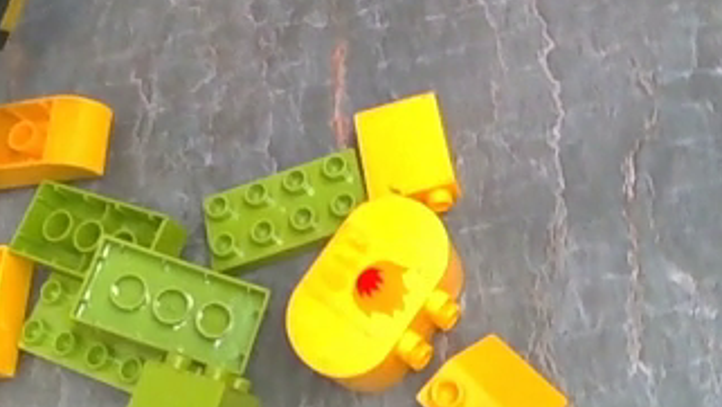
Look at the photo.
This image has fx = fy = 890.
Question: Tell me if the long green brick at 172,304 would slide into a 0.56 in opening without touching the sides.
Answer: No.

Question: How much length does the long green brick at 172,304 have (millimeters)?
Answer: It measures roughly 64 mm.

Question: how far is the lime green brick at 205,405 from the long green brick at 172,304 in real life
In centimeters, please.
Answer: Somewhere around 4.3 cm.

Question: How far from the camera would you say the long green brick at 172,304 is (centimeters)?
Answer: Close to 31.3 cm.

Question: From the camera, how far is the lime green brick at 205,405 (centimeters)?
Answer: 28.3 cm from the camera.

